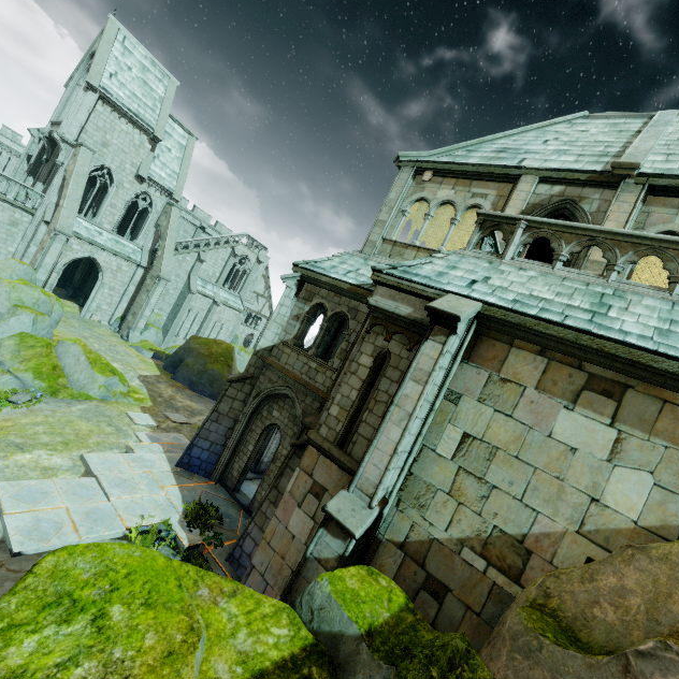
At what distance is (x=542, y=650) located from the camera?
11.1ft

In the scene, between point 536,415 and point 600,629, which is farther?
point 536,415

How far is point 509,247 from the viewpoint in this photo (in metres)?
7.99

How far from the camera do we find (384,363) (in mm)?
8262

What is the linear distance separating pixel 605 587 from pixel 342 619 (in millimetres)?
2986

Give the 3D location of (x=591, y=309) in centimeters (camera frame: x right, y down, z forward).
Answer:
(461, -54, 629)

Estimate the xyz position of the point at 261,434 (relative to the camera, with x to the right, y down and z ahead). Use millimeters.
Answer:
(-2778, 3386, 12280)

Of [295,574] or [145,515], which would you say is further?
[145,515]

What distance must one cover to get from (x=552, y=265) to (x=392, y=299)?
3.52m

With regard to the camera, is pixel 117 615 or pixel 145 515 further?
pixel 145 515

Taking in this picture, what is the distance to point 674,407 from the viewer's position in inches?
207

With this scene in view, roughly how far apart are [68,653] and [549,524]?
6274 mm

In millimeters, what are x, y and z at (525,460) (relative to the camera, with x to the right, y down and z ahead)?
(3259, 2112, 6026)

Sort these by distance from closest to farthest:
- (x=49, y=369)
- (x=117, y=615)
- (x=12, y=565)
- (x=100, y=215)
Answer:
(x=117, y=615), (x=12, y=565), (x=49, y=369), (x=100, y=215)

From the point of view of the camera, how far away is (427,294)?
748 cm

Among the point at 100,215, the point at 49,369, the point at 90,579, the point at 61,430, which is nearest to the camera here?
the point at 90,579

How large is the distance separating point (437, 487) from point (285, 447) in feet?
20.6

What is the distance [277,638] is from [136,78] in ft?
117

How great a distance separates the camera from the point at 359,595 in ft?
10.9

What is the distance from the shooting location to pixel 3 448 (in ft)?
31.3

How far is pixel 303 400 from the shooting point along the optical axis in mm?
11412

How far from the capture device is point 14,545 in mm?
6965

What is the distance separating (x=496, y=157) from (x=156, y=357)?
82.6 ft
